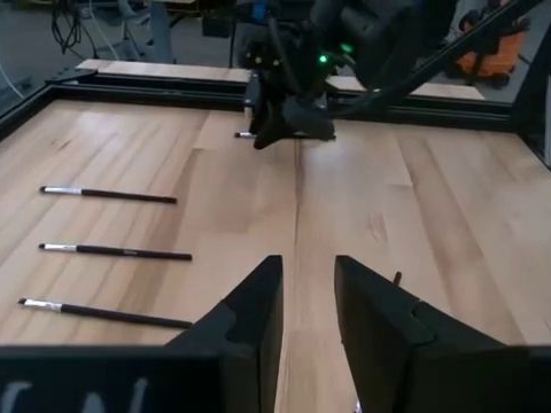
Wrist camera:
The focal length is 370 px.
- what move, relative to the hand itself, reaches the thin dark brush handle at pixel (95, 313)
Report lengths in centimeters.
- Left: 14.9 cm, down: 11.7 cm, forward: 14.3 cm.
